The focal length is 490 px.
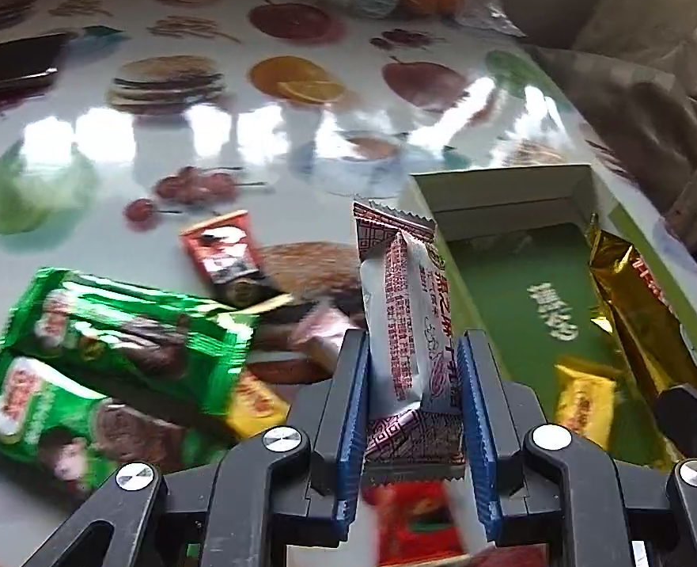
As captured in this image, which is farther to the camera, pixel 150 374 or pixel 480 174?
pixel 480 174

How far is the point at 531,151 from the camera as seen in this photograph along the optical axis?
1.189 ft

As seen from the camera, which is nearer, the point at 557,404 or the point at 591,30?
the point at 557,404

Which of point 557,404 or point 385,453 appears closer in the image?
point 385,453

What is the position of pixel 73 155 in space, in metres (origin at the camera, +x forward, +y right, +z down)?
(0.279, -0.185, -0.077)

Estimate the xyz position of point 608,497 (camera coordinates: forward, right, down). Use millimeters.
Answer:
(63, 39, 35)

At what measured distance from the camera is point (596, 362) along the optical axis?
0.25m

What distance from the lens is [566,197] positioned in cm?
32.7

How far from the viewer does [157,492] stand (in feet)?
0.23

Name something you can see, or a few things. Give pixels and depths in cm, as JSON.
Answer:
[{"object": "white-and-maroon wafer bar", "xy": [410, 325], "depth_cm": 11.3}, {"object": "fruit-print table", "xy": [97, 135], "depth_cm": 29.3}]

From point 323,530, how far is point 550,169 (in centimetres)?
28.8

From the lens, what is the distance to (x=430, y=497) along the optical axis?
192 millimetres

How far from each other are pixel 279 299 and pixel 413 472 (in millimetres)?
140

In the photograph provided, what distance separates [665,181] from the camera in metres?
0.57

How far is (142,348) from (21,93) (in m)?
0.27

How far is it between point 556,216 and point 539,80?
0.20m

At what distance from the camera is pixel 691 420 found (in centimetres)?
12.2

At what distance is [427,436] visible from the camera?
0.11 m
